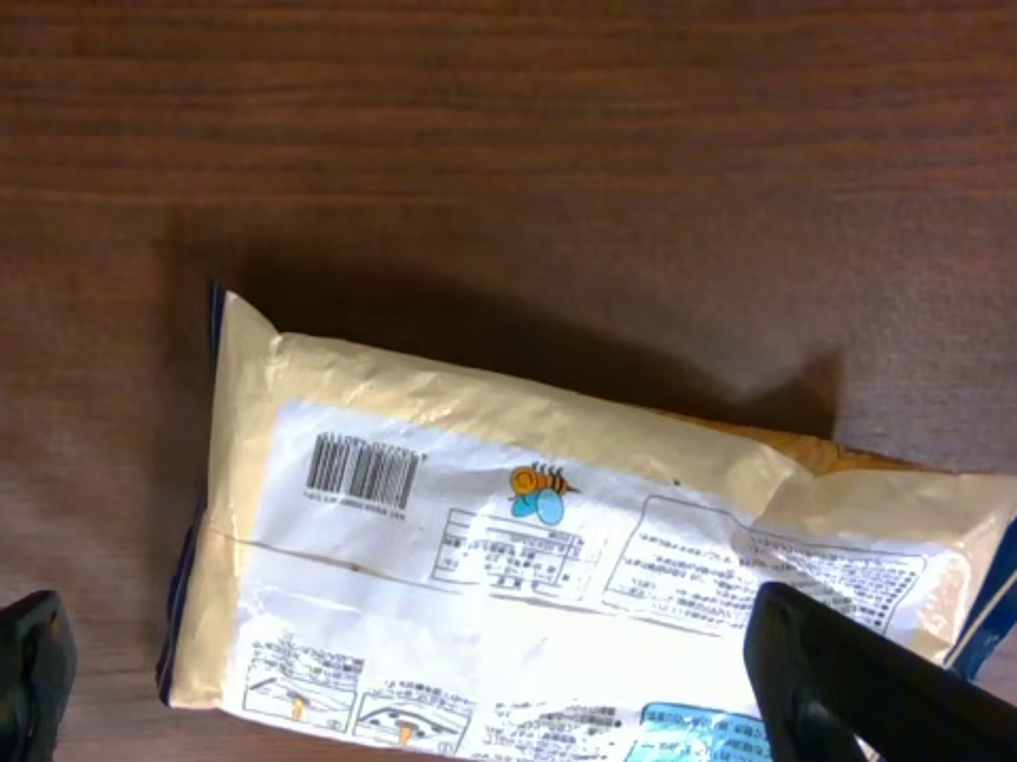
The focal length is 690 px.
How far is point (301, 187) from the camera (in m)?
0.178
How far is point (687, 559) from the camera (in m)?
0.176
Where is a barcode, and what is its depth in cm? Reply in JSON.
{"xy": [363, 468], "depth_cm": 16.5}
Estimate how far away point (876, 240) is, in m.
0.187
